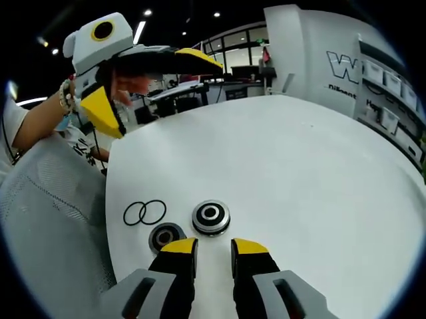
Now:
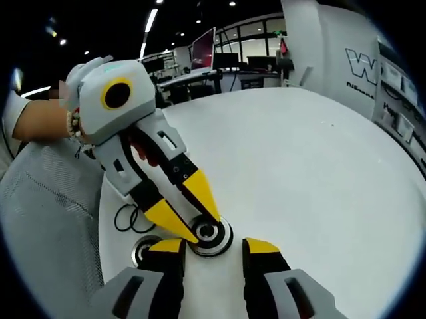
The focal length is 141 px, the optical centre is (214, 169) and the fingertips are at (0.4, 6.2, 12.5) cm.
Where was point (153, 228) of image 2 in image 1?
[162, 218]
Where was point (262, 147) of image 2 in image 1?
[249, 149]
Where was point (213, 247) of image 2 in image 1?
[215, 225]
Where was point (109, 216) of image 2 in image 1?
[118, 215]
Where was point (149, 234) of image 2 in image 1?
[160, 223]
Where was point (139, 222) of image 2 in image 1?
[148, 215]
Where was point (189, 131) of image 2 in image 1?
[180, 141]
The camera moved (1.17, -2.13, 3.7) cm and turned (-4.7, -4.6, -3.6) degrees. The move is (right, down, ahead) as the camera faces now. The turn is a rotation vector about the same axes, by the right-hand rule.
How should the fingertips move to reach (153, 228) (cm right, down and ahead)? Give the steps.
Match in image 1: (162, 218)
Lens distortion: too large to triangulate
Depth by eye ≈ 14.3 cm
Right of the camera ≈ -7.1 cm
Down from the camera ≈ 6.9 cm
From the fingertips = (right, down, depth) - fingertips = (-7.1, 6.9, 14.3) - (0.4, 6.2, 12.5) = (-7.5, 0.7, 1.8) cm
Would the fingertips close on that exact spot? no
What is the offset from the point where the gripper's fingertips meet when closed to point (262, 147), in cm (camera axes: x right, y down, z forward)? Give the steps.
Match in image 1: (249, 149)
Lens distortion: small
Without the rotation = (249, 149) rotated by (4.7, 4.6, 3.6) degrees = (264, 139)
Parallax in y = 139 - 147 = -8 px, too small to triangulate
Depth by eye ≈ 23.8 cm
Right of the camera ≈ 8.5 cm
Down from the camera ≈ -3.9 cm
From the fingertips = (right, down, depth) - fingertips = (8.5, -3.9, 23.8) - (0.4, 6.2, 12.5) = (8.1, -10.1, 11.3) cm
Would the fingertips close on that exact spot? no
